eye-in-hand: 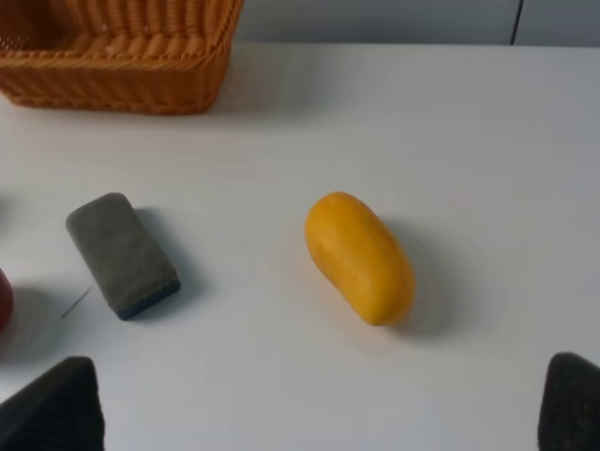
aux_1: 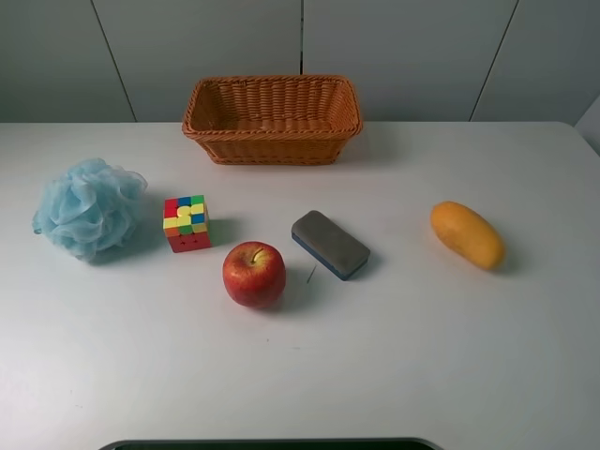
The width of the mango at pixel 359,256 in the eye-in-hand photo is 2 inches.
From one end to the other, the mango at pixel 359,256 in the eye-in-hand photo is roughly 4 inches.
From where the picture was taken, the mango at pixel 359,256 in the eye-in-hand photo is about 15 inches away.
